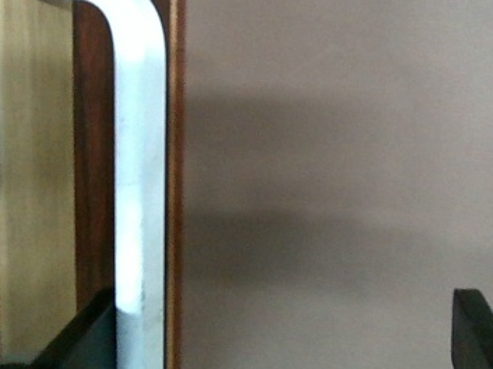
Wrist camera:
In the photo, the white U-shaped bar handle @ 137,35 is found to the left of the gripper.
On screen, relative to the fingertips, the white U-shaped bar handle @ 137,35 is higher.
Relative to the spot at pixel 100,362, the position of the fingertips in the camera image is higher.
